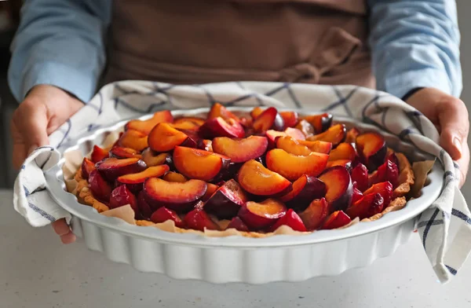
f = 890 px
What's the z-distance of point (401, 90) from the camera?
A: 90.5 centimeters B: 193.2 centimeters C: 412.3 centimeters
A
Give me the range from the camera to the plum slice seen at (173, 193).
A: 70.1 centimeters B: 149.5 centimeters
A
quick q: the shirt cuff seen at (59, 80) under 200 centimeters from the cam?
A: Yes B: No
A
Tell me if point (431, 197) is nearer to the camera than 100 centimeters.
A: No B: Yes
B
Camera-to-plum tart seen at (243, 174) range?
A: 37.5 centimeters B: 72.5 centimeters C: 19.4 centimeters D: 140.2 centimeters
B
